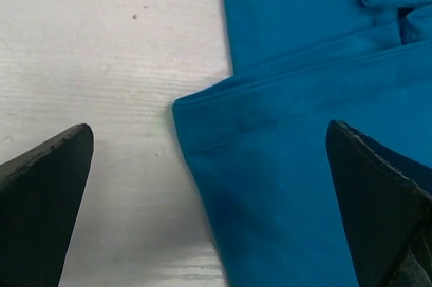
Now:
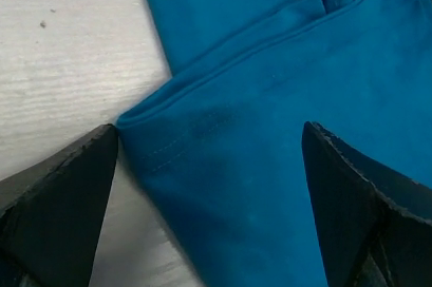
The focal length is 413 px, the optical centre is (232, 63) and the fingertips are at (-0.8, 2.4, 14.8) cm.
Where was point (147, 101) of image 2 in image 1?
[201, 92]
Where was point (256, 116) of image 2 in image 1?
[303, 127]
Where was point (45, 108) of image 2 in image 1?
[123, 81]
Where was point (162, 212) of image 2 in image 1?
[199, 190]
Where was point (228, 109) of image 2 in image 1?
[276, 115]
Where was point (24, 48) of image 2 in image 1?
[117, 32]
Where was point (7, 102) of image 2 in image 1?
[96, 71]
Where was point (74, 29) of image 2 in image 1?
[158, 24]
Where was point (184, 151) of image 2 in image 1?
[226, 141]
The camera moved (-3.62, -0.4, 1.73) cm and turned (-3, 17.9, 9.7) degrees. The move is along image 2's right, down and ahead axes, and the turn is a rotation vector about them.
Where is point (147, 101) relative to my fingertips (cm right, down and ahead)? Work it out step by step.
In image 1: (201, 92)
Lens distortion: small
Corrected for the turn = (201, 92) rotated by (3, -17.9, -9.7) degrees = (68, 88)
Disparity in x = 68 - 147 = -79 px
Pixels from centre = 68 - 232 = -164 px
Depth = (focal length * move right - pixels from centre * move ahead) / disparity = (413 * (-3.62) - (-164) * 1.73) / (-79) = (-1495.06 - (-283.72)) / (-79) = -1211.34 / (-79) = 15.3 cm
Right of the camera = (x - centre x) * depth / focal length = (147 - 232) * 15.3 / 413 = -3.1 cm
Down from the camera = (y - centre y) * depth / focal length = (101 - 63) * 15.3 / 413 = 1.4 cm
From the fingertips = (right, down, depth) - fingertips = (-3.1, 1.4, 15.3) - (-0.8, 2.4, 14.8) = (-2.3, -1.0, 0.5) cm
Would closing now pinch that exact spot? maybe
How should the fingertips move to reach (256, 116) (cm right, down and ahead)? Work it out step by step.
In image 1: (303, 127)
Lens distortion: small
Corrected for the turn = (303, 127) rotated by (3, -17.9, -9.7) degrees = (181, 103)
Disparity in x = 181 - 256 = -75 px
Pixels from centre = 181 - 232 = -51 px
Depth = (focal length * move right - pixels from centre * move ahead) / disparity = (413 * (-3.62) - (-51) * 1.73) / (-75) = (-1495.06 - (-88.23)) / (-75) = -1406.83 / (-75) = 18.8 cm
Right of the camera = (x - centre x) * depth / focal length = (256 - 232) * 18.8 / 413 = 1.1 cm
Down from the camera = (y - centre y) * depth / focal length = (116 - 63) * 18.8 / 413 = 2.4 cm
From the fingertips = (right, down, depth) - fingertips = (1.1, 2.4, 18.8) - (-0.8, 2.4, 14.8) = (1.9, 0.0, 4.0) cm
Would closing now pinch that exact spot? no
